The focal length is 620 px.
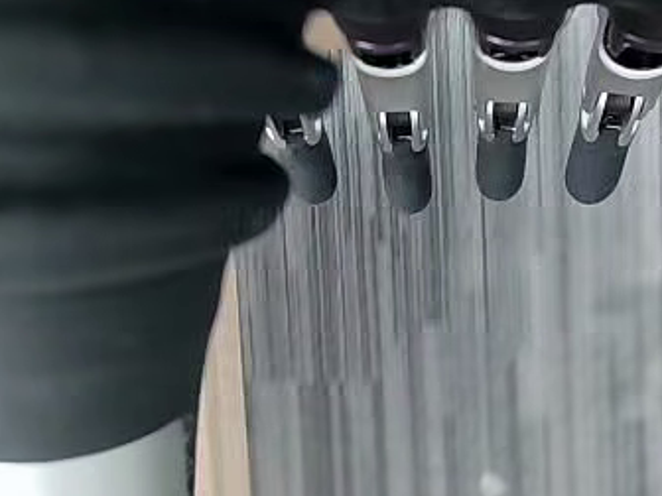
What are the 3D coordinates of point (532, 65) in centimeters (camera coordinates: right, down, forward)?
(4.3, -3.9, 13.6)

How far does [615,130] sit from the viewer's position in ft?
0.479

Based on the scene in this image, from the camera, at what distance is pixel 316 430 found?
75.5 cm

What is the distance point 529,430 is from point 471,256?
19.4 centimetres

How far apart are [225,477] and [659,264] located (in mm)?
563

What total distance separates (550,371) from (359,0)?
0.599 meters

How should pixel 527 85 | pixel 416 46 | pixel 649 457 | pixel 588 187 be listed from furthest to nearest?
pixel 649 457 > pixel 588 187 > pixel 527 85 > pixel 416 46

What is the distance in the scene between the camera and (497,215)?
2.128 feet

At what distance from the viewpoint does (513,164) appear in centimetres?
17.6

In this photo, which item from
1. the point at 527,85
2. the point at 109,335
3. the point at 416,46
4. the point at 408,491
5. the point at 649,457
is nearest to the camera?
the point at 109,335

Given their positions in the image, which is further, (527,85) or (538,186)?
(538,186)

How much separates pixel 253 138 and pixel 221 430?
761mm

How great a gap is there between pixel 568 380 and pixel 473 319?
0.384ft

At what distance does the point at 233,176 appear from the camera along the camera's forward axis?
0.218ft

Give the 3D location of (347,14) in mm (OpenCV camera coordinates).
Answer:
(2, -28, 79)

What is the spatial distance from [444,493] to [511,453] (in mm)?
94

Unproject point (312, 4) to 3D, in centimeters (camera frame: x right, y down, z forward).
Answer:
(-0.2, -2.4, 6.7)

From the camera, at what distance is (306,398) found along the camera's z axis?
76.5cm

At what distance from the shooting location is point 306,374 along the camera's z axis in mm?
767

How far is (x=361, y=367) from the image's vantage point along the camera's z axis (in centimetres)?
72.6

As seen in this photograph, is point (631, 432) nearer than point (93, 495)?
No

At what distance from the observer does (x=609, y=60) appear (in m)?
0.125

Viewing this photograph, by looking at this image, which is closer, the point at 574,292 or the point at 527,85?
the point at 527,85
